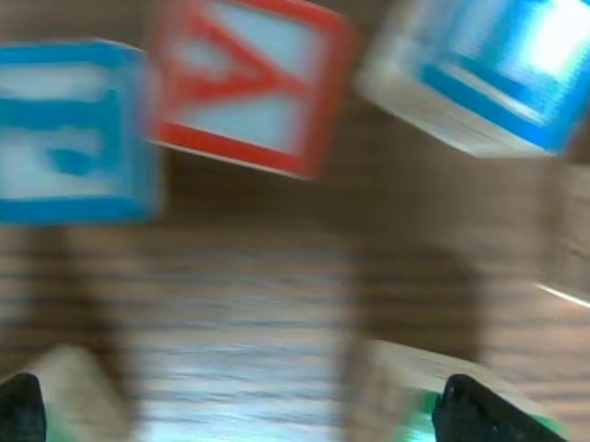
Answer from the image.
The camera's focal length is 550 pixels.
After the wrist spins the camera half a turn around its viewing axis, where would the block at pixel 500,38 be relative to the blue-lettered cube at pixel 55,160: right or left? left
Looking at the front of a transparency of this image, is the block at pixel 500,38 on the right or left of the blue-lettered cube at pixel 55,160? right
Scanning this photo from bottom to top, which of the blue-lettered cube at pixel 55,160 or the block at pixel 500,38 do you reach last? the block
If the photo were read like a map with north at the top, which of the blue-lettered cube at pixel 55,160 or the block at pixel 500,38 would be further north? the block
